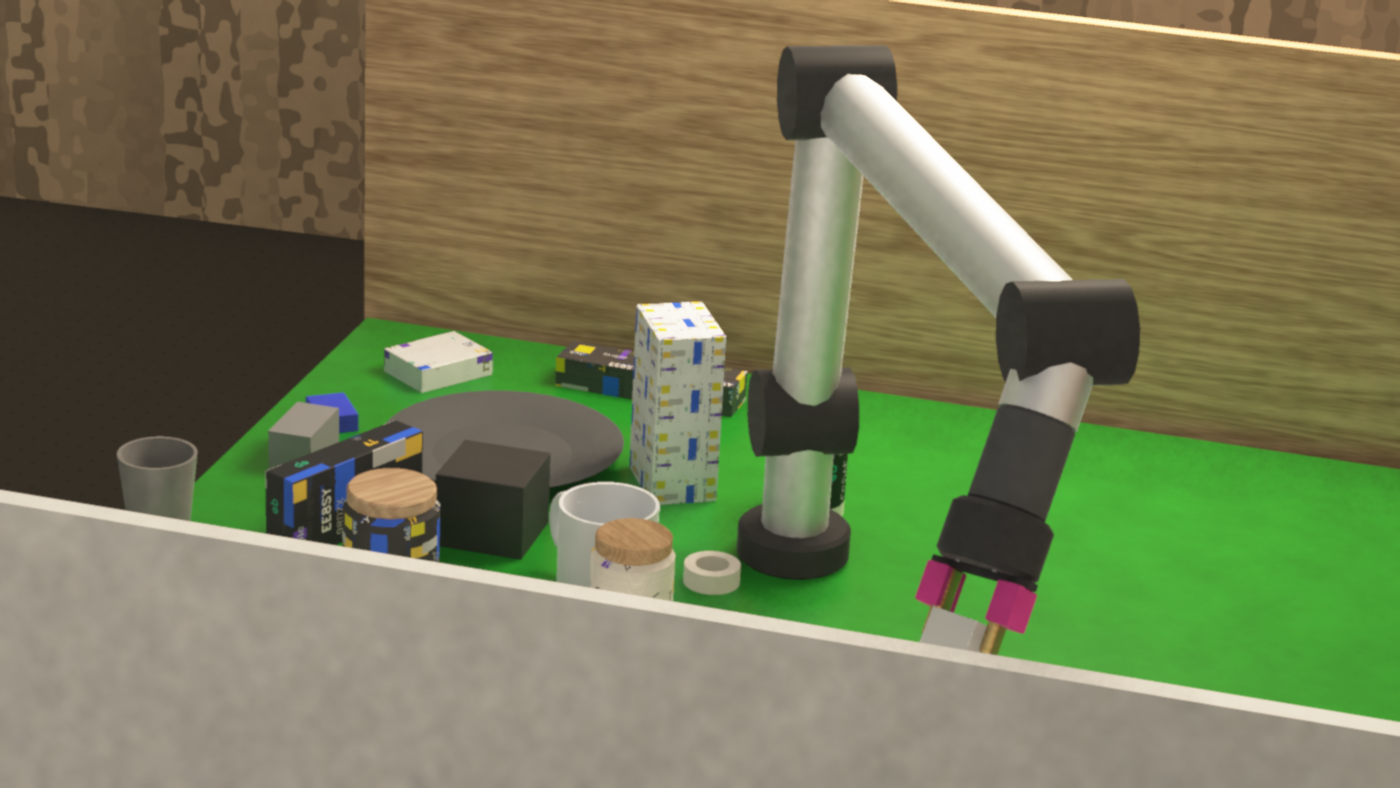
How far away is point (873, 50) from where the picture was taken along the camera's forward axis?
2.44 m

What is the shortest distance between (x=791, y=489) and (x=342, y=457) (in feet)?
1.39

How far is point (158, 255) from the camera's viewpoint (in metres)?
5.44

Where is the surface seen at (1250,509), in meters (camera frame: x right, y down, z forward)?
(0.558, 0.117, 2.823)

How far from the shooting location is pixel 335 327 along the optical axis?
514.2 cm

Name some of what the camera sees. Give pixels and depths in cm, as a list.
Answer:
- plate (518,425): 291.3 cm

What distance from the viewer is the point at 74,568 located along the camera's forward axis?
2.16m

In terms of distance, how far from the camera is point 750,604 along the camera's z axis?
8.448 feet

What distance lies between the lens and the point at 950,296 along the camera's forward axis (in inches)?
118.64

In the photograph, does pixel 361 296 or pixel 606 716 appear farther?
pixel 361 296

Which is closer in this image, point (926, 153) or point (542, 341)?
point (926, 153)

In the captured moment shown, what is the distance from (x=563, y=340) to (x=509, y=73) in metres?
0.31

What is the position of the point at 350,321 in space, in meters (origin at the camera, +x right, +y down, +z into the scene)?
(-0.649, -0.135, 5.173)

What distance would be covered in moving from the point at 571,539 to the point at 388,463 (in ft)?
0.81

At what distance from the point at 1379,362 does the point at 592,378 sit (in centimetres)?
83.3

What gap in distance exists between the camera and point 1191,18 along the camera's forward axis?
16.611 feet

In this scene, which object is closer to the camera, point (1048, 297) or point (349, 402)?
point (1048, 297)

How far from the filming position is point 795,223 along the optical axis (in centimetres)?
249.5
